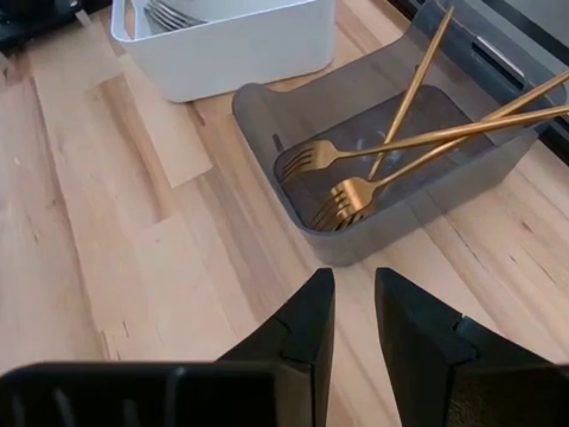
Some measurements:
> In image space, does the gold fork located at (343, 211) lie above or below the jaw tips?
The gold fork located at (343, 211) appears above the jaw tips in the picture.
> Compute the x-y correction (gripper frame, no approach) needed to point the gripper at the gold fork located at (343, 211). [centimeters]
The in-plane displacement from the gripper axis to the gold fork located at (343, 211) amounts to 0.4 centimeters to the right and 4.0 centimeters down.
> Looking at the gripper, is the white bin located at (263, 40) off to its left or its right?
Left, that's it.
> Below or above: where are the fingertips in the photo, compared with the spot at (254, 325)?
The fingertips appear above the spot at (254, 325) in the photo.
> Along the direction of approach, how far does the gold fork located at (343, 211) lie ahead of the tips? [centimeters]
That'd be 16.9 centimeters.
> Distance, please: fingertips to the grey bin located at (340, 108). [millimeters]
The grey bin located at (340, 108) is 255 millimeters away.
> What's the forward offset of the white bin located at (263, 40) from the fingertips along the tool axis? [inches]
10.7 inches.
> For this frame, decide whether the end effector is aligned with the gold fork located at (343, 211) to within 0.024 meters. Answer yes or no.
No.
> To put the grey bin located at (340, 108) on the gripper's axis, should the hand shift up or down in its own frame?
To aim directly at the grey bin located at (340, 108), the end effector must shift, in its own frame, up.
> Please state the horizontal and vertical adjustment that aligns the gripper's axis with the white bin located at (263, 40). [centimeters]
The sideways and vertical offset from the gripper's axis to the white bin located at (263, 40) is 6.3 centimeters to the left and 8.2 centimeters up.
